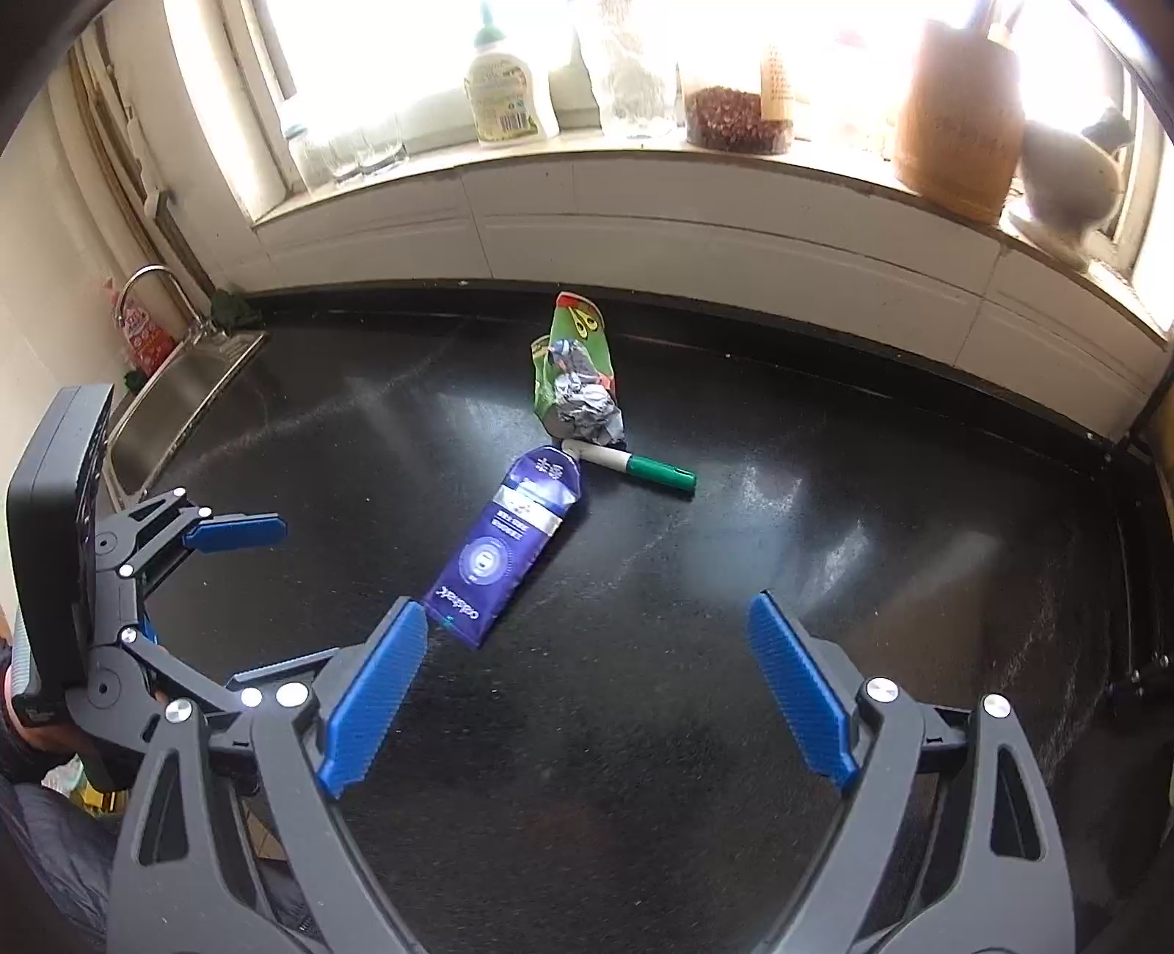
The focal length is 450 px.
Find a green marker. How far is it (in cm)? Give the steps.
Position in the image: (646, 468)
Edges: (562, 442), (695, 483)
Size in the image = sqrt((695 - 562)^2 + (483 - 442)^2) = 139 px
Physical size ≈ 9.8 cm
Depth = focal length * physical size / size in the image = 450 * 9.8 / 139 = 31.7 cm
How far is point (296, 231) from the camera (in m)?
0.452
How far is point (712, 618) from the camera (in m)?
0.254
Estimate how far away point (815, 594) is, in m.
0.251
